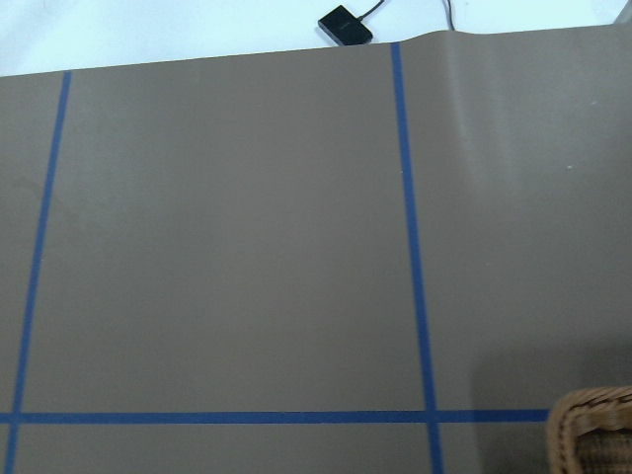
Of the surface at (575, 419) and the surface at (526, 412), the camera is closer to the surface at (575, 419).
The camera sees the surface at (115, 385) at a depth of 17.7 inches.
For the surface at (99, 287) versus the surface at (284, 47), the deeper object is the surface at (284, 47).
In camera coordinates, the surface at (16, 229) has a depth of 20.2 inches.
